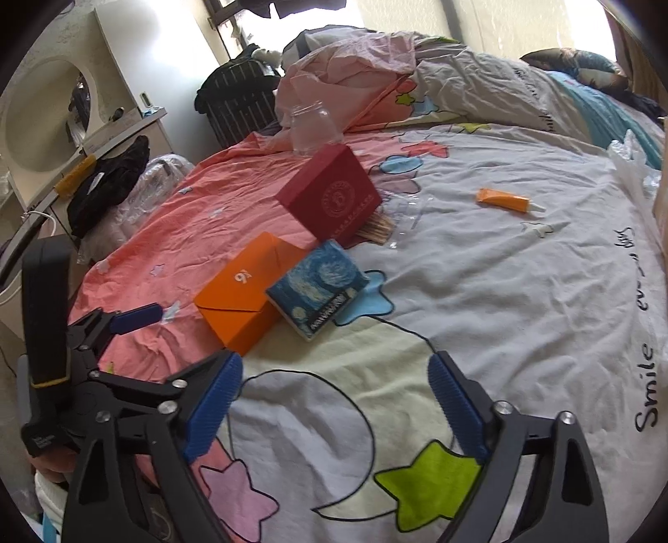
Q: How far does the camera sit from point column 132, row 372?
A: around 20.3 centimeters
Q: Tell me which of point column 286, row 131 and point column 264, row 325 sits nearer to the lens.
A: point column 264, row 325
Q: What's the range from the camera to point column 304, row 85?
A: around 42.2 centimeters
